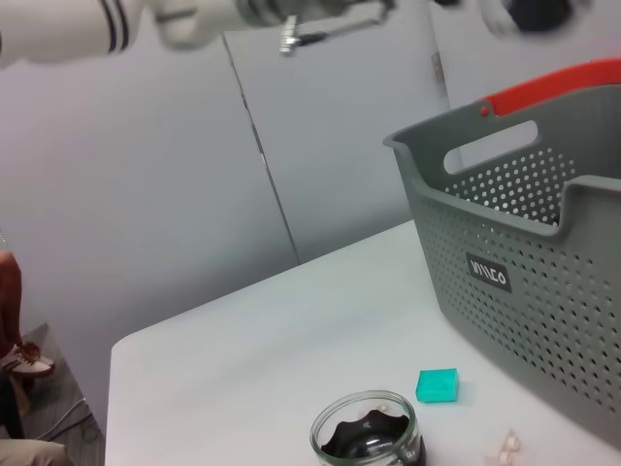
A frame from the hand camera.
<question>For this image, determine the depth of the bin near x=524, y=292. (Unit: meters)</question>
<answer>0.415 meters</answer>
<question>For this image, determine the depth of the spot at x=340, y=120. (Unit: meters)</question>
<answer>0.922 meters</answer>
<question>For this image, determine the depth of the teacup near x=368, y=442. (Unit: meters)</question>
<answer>0.457 meters</answer>
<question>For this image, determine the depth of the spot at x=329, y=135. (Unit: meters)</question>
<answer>0.927 meters</answer>
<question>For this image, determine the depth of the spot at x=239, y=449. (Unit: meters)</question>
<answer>0.527 meters</answer>
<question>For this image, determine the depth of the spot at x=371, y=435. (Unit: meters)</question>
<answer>0.459 meters</answer>
